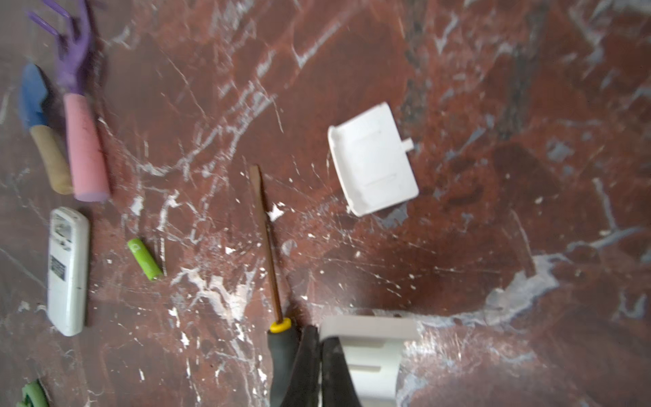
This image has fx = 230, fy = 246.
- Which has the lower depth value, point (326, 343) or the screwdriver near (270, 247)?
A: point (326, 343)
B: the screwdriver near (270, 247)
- A: point (326, 343)
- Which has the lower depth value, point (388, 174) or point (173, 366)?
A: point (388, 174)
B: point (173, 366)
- A: point (388, 174)
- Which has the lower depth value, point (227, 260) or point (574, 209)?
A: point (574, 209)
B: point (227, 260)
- A: point (574, 209)
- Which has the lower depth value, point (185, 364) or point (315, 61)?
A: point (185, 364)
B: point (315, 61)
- B: point (315, 61)
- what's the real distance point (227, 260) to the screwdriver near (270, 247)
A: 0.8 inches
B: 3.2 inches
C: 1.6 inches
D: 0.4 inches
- C: 1.6 inches
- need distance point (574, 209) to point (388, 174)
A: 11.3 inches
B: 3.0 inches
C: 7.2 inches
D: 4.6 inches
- B: 3.0 inches
